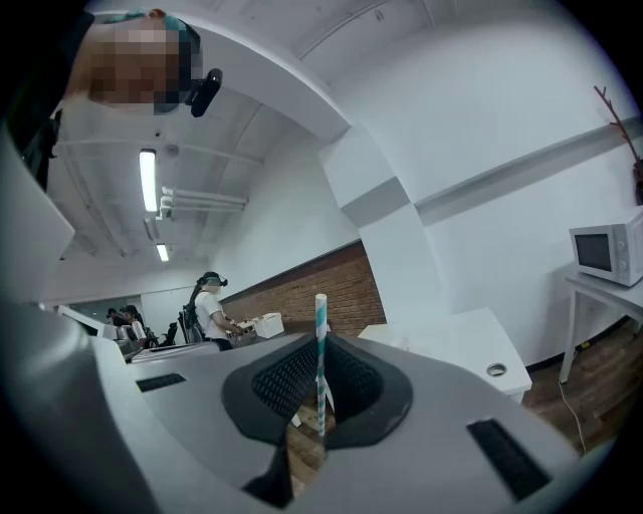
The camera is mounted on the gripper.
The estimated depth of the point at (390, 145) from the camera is 88.1 cm.
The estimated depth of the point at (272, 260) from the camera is 185.5 cm.
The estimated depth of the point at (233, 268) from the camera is 279.9 cm.
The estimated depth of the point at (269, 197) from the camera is 184.7 cm.
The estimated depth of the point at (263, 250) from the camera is 198.7 cm.
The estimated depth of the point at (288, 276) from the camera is 188.4 cm.
